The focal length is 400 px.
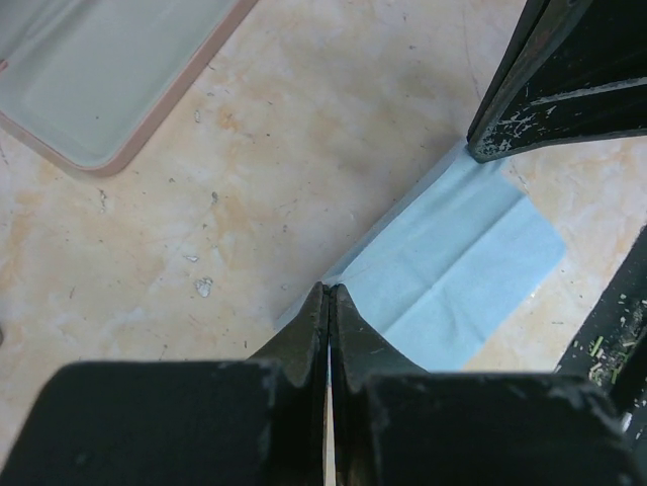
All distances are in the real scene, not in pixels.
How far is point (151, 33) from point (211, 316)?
145 millimetres

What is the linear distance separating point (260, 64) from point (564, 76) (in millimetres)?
140

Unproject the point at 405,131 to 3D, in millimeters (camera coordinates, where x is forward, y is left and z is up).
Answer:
(204, -40, 58)

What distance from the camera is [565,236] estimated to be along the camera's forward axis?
20.4 centimetres

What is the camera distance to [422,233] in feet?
0.643

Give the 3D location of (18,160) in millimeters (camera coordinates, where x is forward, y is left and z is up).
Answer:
(190, 151, 40)

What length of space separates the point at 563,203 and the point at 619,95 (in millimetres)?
85

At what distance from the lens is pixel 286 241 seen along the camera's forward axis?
0.194 metres

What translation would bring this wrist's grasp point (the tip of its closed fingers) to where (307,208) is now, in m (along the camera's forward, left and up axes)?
(0.048, 0.011, 0.037)

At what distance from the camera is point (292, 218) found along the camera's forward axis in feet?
0.642

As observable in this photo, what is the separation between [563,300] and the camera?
201 millimetres

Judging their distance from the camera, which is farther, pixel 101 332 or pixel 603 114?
pixel 101 332

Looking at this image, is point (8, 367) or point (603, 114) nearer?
point (603, 114)

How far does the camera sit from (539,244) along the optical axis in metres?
0.201

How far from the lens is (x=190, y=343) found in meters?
0.187

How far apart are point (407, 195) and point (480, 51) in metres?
0.091

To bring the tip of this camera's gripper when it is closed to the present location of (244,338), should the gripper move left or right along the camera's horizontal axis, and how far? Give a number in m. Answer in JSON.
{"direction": "left", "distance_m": 0.041}

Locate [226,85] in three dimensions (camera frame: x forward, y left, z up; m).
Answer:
(0.200, 0.052, 0.080)

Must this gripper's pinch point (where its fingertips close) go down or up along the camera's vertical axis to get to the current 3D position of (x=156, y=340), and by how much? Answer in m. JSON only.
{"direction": "down", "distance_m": 0.027}

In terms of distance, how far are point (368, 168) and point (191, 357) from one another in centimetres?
12.6

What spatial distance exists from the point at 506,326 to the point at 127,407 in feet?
0.652

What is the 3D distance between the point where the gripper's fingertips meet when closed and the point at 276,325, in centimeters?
5.3

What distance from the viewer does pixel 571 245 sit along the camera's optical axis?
20.4 cm

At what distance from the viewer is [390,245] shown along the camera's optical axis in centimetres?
19.4

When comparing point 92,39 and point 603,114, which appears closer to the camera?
point 603,114
